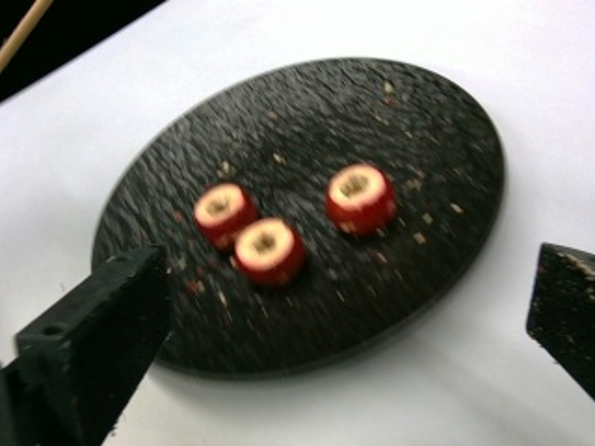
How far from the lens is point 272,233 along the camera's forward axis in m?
0.177

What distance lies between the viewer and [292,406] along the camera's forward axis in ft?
0.510

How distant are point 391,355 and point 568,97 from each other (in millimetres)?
169

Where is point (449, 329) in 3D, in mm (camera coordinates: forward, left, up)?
(155, -59, -42)

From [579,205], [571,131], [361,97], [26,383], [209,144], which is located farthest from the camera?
[209,144]

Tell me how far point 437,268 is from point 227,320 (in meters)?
0.088

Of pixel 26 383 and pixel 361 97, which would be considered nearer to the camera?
pixel 26 383

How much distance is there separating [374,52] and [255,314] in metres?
0.216

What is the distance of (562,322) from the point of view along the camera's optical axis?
80 millimetres

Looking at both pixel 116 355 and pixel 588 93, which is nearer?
pixel 116 355

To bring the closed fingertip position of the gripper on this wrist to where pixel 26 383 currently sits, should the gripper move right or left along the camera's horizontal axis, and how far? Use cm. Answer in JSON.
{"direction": "left", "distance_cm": 5.1}

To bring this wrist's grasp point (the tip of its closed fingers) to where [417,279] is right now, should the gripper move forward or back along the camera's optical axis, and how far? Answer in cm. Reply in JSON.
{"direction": "forward", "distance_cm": 4.1}

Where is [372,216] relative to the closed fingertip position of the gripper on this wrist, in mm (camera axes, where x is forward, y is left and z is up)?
(61, -19, 9)

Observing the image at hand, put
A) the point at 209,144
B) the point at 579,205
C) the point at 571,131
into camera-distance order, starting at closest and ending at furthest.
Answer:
the point at 579,205
the point at 571,131
the point at 209,144

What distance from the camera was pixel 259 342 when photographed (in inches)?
6.16

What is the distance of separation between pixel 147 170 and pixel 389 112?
14.7cm

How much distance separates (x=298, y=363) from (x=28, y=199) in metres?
0.273

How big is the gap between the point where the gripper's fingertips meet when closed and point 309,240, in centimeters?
7.9

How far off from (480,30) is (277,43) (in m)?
0.163

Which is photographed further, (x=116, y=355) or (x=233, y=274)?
(x=233, y=274)

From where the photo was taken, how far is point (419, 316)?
16.2 cm

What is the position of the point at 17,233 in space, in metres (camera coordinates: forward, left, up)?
(0.289, 0.195, -0.007)

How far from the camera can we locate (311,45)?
0.327 metres

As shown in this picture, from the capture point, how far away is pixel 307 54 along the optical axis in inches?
12.63

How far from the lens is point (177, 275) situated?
19.9 cm

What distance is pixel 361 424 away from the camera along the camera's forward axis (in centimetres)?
14.4

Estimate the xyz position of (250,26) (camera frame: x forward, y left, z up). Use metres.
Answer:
(0.384, 0.044, 0.186)
